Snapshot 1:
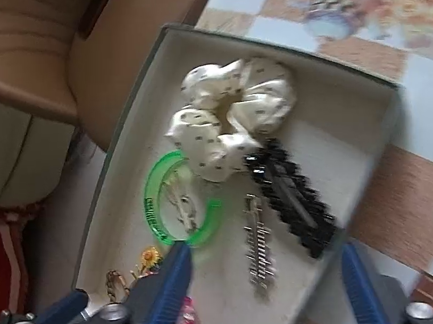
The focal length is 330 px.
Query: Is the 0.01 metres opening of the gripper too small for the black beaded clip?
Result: yes
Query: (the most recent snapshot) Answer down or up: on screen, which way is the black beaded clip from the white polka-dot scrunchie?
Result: down
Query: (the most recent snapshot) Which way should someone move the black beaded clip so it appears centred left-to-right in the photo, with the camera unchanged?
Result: left
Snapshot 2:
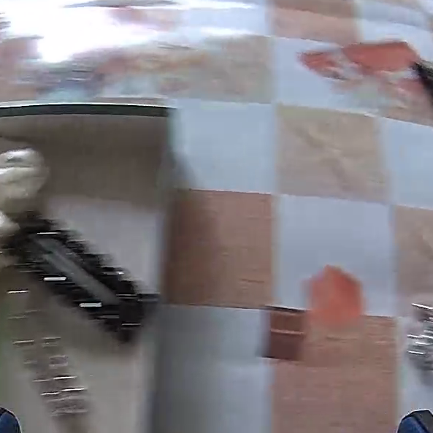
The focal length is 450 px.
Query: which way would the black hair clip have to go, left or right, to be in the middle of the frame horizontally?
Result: right
